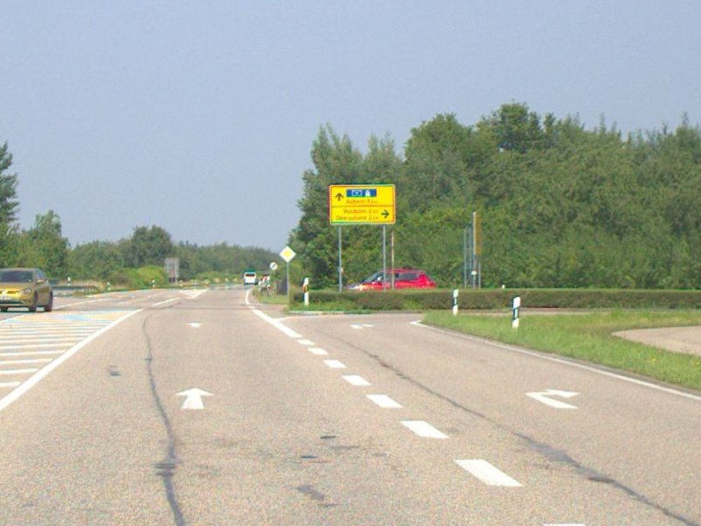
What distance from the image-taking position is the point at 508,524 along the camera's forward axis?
17609mm

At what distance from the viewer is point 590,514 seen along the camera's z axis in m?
18.3

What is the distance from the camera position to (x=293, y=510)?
18.6 m

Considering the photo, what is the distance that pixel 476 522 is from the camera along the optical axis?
695 inches

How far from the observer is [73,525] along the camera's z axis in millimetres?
17404

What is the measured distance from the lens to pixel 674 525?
17.7 m

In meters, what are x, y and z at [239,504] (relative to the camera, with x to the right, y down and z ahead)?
(-0.70, 1.51, 18.96)

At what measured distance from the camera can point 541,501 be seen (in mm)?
19378

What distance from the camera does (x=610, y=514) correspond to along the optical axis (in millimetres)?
18344

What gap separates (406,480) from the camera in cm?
2129
